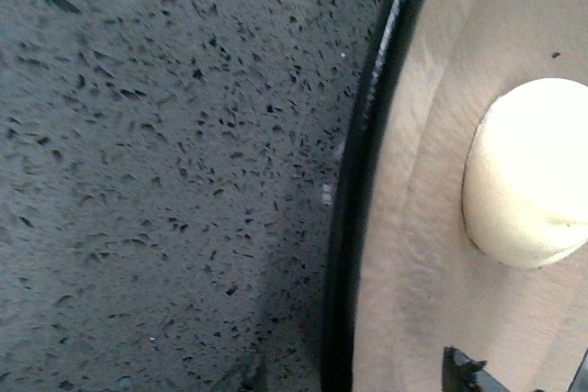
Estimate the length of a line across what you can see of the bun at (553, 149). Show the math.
Real span ≈ 5.6 cm
Endpoints: (524, 268), (571, 81)
Apparent span = √((571 - 524)² + (268 - 81)²) = 193 px
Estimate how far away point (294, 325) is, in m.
0.130
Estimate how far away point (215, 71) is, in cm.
9.3
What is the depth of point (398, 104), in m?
0.065
